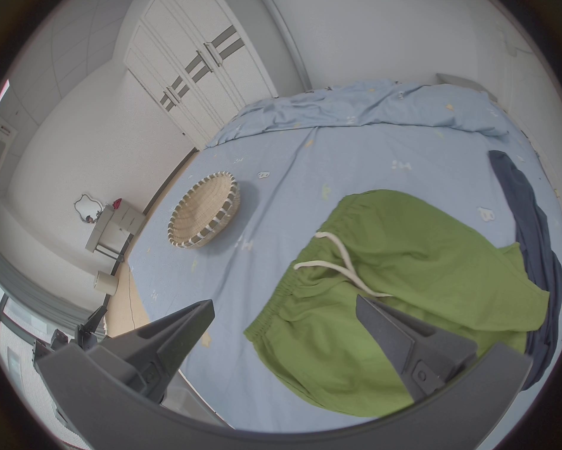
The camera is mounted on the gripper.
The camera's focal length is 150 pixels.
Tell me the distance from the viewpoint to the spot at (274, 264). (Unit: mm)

307 millimetres

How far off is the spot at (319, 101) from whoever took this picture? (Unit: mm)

526 millimetres

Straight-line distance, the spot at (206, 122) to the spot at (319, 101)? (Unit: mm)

1492 millimetres

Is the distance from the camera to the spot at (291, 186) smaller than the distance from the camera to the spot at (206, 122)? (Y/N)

Y

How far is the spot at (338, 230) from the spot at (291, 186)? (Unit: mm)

213 millimetres

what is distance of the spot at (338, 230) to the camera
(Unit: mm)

237 millimetres

